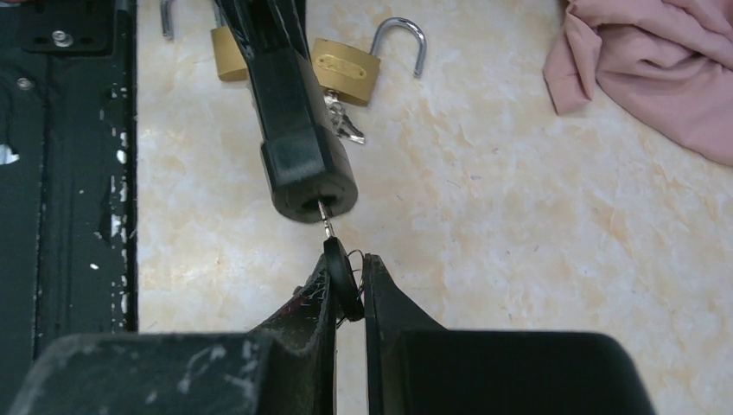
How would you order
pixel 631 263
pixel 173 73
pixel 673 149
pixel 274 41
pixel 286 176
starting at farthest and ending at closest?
pixel 673 149
pixel 631 263
pixel 173 73
pixel 274 41
pixel 286 176

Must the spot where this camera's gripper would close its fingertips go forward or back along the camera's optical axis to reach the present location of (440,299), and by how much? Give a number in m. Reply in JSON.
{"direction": "forward", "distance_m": 0.190}

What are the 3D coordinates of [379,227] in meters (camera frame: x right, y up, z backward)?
(0.011, -0.016, -0.345)

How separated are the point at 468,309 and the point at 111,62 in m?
0.396

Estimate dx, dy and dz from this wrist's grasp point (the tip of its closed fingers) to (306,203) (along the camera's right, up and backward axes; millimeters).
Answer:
(-16, 23, 26)

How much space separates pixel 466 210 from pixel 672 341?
24.4cm

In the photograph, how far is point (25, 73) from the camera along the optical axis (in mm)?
318

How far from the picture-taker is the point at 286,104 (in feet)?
0.378

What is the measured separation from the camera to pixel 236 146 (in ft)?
1.117

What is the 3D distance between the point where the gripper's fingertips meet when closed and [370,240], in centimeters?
19.2

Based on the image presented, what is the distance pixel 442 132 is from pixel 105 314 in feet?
1.101

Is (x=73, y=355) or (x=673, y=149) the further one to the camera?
(x=673, y=149)

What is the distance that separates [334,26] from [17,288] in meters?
0.355

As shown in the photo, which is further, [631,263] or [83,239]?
[631,263]

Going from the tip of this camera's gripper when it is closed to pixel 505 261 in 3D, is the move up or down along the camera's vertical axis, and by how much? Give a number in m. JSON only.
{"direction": "down", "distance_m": 0.029}

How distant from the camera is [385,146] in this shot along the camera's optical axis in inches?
14.27

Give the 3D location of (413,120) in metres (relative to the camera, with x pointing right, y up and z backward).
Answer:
(0.047, 0.089, -0.373)

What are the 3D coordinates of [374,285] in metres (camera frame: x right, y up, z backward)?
(0.002, -0.022, -0.107)

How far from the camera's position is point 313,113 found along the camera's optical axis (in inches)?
4.52

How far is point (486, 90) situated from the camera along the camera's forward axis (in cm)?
39.4

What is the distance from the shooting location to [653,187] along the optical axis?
0.401 m

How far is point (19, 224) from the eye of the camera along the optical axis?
294mm

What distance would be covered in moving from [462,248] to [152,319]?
0.274 m

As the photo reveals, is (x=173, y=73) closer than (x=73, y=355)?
No

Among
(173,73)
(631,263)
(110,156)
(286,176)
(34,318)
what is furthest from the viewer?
(631,263)

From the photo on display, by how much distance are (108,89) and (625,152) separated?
52.2 cm

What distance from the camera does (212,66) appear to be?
1.157ft
